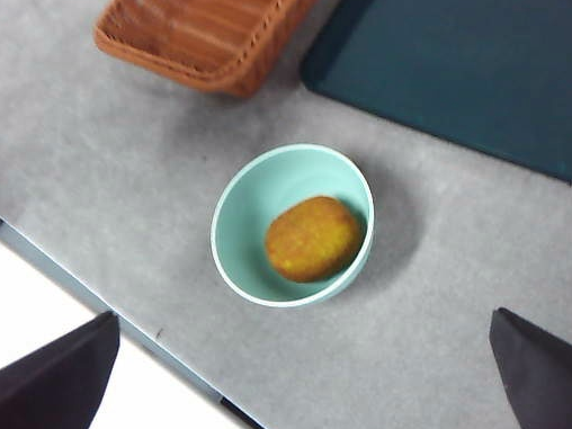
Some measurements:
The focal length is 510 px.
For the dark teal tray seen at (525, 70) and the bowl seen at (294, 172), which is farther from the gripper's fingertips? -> the dark teal tray
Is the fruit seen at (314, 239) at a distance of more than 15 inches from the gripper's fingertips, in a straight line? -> no
